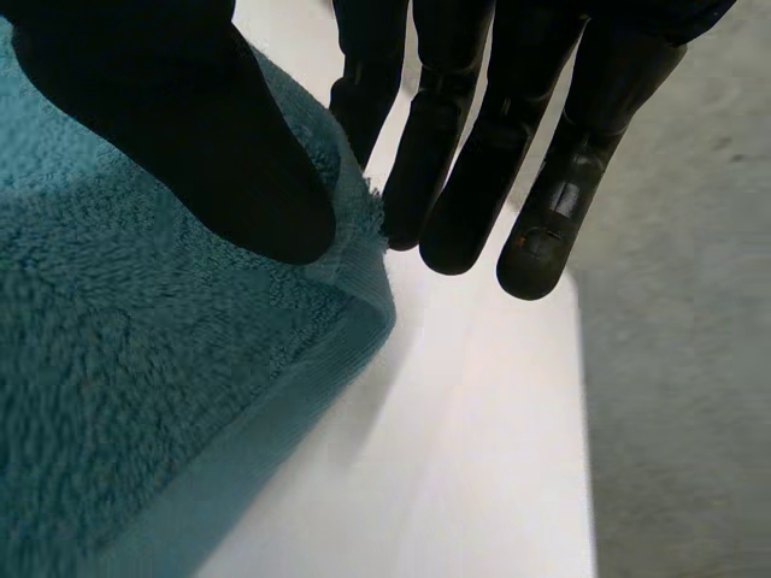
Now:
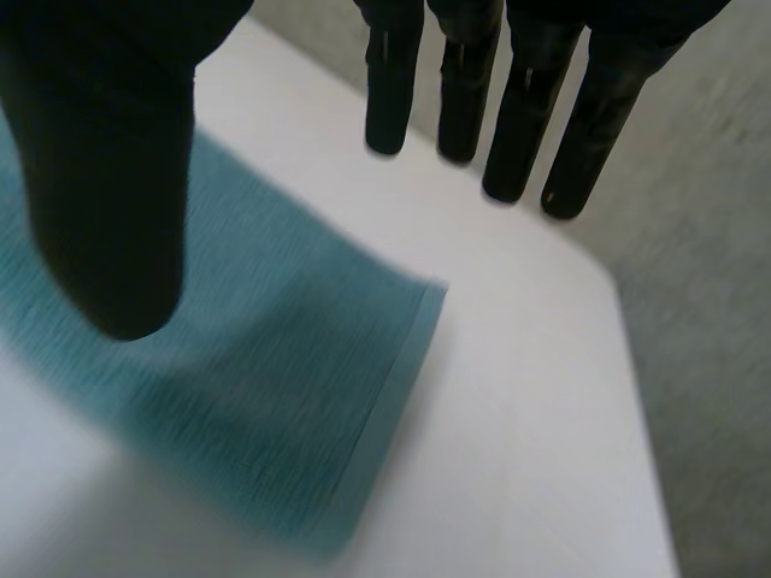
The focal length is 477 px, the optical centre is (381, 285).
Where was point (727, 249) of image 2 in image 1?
[695, 275]
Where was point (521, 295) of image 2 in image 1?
[478, 276]
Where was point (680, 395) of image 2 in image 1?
[617, 419]
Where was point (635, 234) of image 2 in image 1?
[607, 242]
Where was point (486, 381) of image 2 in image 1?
[421, 358]
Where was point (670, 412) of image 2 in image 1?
[604, 435]
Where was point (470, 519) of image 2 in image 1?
[367, 524]
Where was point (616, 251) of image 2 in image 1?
[583, 257]
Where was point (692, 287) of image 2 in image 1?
[652, 309]
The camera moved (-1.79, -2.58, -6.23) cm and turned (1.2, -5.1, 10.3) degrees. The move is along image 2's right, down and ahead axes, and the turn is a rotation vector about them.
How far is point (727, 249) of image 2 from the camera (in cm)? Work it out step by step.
In image 1: (695, 275)
Lens distortion: small
With the camera's turn undone = (695, 275) rotated by (-1.2, 5.1, -10.3) degrees = (752, 221)
Parallax in y = 221 - 249 = -28 px
Pixels from centre = 221 - 285 = -64 px
Depth = (focal length * move down - pixels from centre * move ahead) / parallax = (477 * (-2.58) - (-64) * (-6.23)) / (-28) = (-1230.66 - 398.72) / (-28) = -1629.38 / (-28) = 58.2 cm
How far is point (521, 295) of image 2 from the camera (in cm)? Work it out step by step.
In image 1: (478, 276)
Lens distortion: small
With the camera's turn undone = (478, 276) rotated by (-1.2, 5.1, -10.3) degrees = (520, 264)
Parallax in y = 264 - 295 = -31 px
Pixels from centre = 264 - 285 = -21 px
Depth = (focal length * move down - pixels from centre * move ahead) / parallax = (477 * (-2.58) - (-21) * (-6.23)) / (-31) = (-1230.66 - 130.83) / (-31) = -1361.49 / (-31) = 43.9 cm
